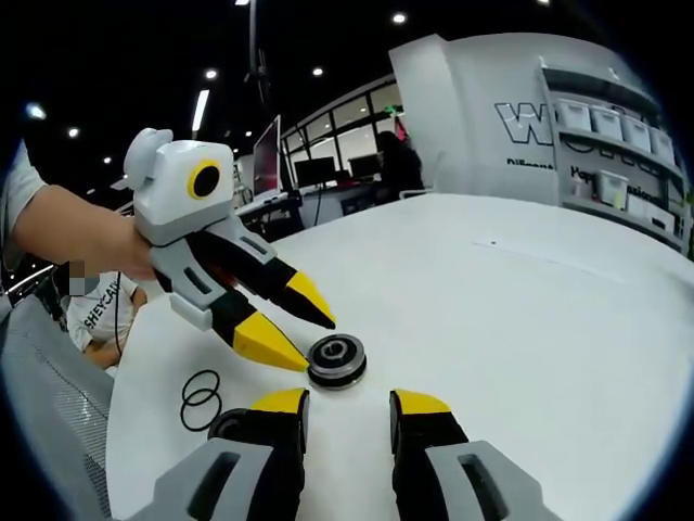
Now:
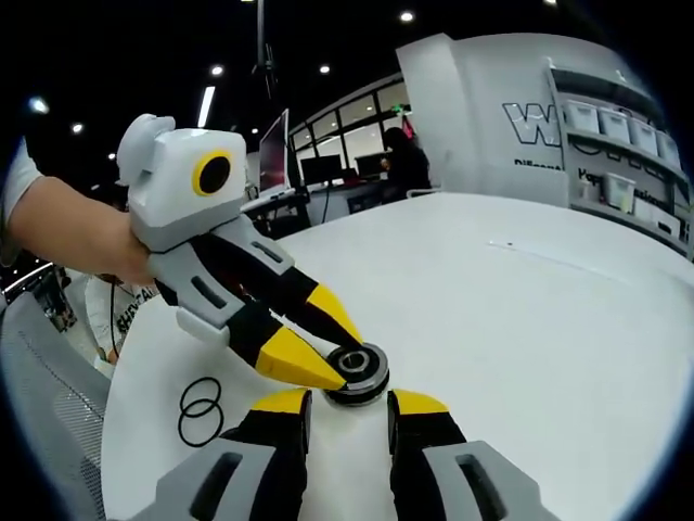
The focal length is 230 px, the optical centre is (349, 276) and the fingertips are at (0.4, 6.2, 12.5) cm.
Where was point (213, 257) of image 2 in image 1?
[205, 251]
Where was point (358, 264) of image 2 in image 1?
[347, 263]
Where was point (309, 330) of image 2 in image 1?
[291, 312]
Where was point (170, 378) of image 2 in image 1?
[172, 369]
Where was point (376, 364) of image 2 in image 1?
[353, 351]
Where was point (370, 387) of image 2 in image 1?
[347, 371]
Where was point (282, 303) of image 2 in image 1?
[266, 289]
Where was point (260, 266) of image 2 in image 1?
[247, 257]
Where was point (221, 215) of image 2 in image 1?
[213, 215]
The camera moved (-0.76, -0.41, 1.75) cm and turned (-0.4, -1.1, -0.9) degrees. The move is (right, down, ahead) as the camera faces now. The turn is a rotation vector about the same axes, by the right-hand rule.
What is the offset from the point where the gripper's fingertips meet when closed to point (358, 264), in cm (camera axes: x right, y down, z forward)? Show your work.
In image 1: (347, 263)
Lens distortion: small
With the camera's turn undone = (347, 263) rotated by (0.4, 1.1, 0.9) degrees = (352, 261)
Parallax in x = 352 - 358 = -6 px, too small to triangulate
Depth ≈ 33.5 cm
Right of the camera = (x - centre x) · depth / focal length = (358 - 349) · 33.5 / 230 = 1.3 cm
Down from the camera = (y - centre y) · depth / focal length = (264 - 276) · 33.5 / 230 = -1.7 cm
Offset = (right, down, depth) - fingertips = (1.3, -1.7, 33.5) - (0.4, 6.2, 12.5) = (0.9, -7.9, 21.0) cm
Is that point where the fingertips would close? no
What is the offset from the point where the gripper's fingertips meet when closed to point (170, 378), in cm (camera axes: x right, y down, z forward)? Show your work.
In image 1: (172, 369)
Lens distortion: too large to triangulate
Depth ≈ 15.6 cm
Right of the camera ≈ -17.3 cm
Down from the camera ≈ 9.9 cm
Offset = (right, down, depth) - fingertips = (-17.3, 9.9, 15.6) - (0.4, 6.2, 12.5) = (-17.7, 3.7, 3.1) cm
Is that point where the fingertips would close? no
